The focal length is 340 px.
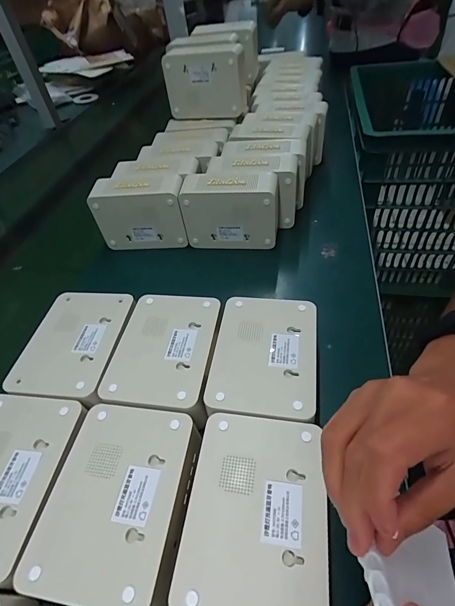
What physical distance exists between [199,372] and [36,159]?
3.025 ft

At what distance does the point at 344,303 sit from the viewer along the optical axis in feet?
1.453

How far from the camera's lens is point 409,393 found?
0.633 ft

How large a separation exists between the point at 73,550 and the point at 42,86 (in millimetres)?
1090

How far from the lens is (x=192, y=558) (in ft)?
0.768

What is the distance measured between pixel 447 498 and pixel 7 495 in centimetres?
31.7

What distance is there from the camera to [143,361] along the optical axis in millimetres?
348

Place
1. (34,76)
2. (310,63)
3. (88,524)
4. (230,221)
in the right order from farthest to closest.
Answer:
(34,76) > (310,63) > (230,221) > (88,524)

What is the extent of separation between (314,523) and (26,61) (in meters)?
1.153

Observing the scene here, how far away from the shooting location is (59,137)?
3.151 feet

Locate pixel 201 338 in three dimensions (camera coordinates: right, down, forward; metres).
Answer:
(-0.028, 0.039, 0.362)

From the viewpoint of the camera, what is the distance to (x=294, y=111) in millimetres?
614

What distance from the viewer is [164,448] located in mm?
287

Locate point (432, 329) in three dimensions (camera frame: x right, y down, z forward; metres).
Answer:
(0.179, 0.024, 0.293)

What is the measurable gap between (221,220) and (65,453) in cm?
35.2

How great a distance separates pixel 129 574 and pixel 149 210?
42.2cm

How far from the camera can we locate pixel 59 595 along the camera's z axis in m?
0.228

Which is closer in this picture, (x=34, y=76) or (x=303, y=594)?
(x=303, y=594)

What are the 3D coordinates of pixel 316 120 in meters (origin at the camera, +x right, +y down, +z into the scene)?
(0.157, -0.321, 0.587)

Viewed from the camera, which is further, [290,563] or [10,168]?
[10,168]

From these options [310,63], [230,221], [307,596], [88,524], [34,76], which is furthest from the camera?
[34,76]

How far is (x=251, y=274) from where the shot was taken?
50.8 centimetres

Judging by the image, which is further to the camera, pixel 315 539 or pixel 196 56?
pixel 196 56
